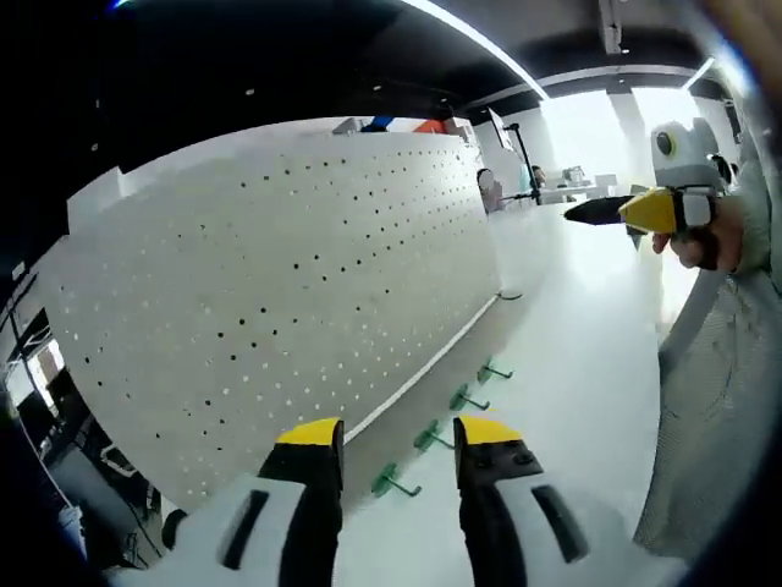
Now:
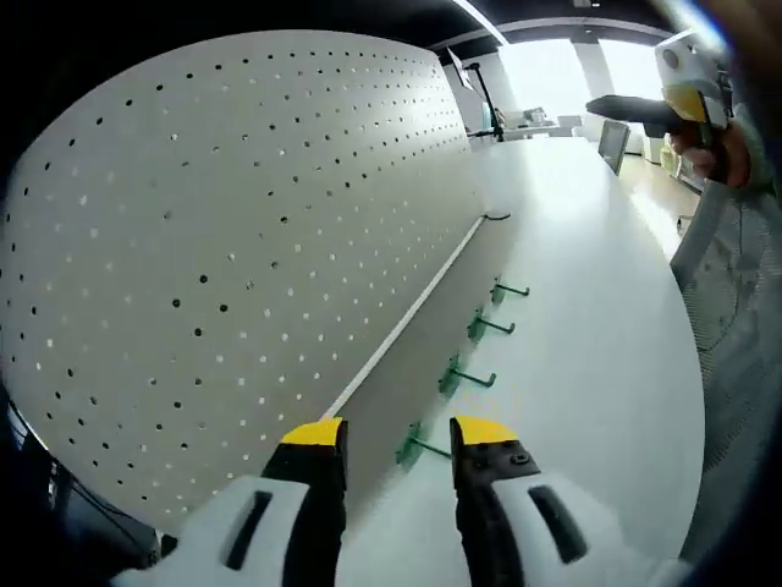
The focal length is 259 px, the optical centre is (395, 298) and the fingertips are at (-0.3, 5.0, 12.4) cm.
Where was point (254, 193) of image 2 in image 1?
[289, 260]
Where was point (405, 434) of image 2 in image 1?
[380, 471]
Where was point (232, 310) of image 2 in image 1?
[260, 347]
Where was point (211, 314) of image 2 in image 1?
[244, 347]
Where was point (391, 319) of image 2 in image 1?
[391, 385]
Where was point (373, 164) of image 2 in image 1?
[397, 238]
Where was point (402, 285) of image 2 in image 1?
[406, 358]
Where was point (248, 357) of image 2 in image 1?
[267, 382]
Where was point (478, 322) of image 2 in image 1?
[460, 397]
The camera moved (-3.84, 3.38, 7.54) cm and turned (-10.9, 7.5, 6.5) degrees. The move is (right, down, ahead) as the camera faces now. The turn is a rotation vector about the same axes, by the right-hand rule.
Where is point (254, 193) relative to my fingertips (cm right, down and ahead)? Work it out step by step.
In image 1: (289, 260)
Lens distortion: too large to triangulate
Estimated depth ~ 15.8 cm
Right of the camera ~ -10.3 cm
Down from the camera ~ -7.7 cm
Offset = (right, down, depth) - fingertips = (-10.3, -7.7, 15.8) - (-0.3, 5.0, 12.4) = (-10.0, -12.7, 3.4) cm
Would closing now pinch that exact spot? no
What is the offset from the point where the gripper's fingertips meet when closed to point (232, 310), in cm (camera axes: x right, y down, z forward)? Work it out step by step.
In image 1: (260, 347)
Lens distortion: too large to triangulate
Estimated depth ~ 15.7 cm
Right of the camera ~ -11.5 cm
Down from the camera ~ 0.8 cm
Offset = (right, down, depth) - fingertips = (-11.5, 0.8, 15.7) - (-0.3, 5.0, 12.4) = (-11.2, -4.2, 3.3) cm
Would closing now pinch that exact spot? no
